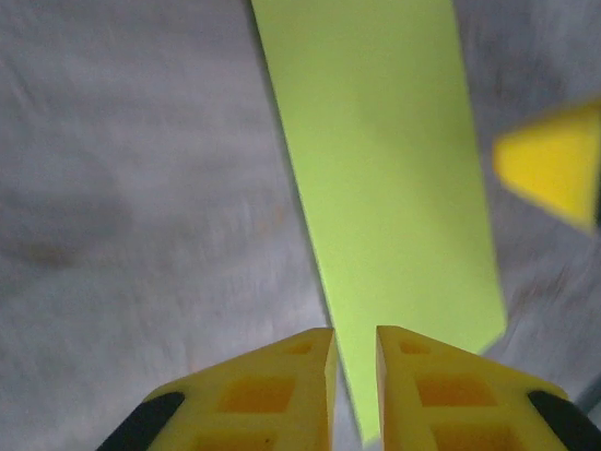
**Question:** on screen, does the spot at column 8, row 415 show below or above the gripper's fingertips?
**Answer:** Below

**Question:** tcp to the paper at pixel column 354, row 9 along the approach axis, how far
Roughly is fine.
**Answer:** 10 centimeters

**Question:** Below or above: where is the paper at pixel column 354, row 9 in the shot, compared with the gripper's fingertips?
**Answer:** Above

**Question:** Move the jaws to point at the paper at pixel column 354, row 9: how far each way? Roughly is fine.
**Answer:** Left: 0 centimeters; up: 6 centimeters

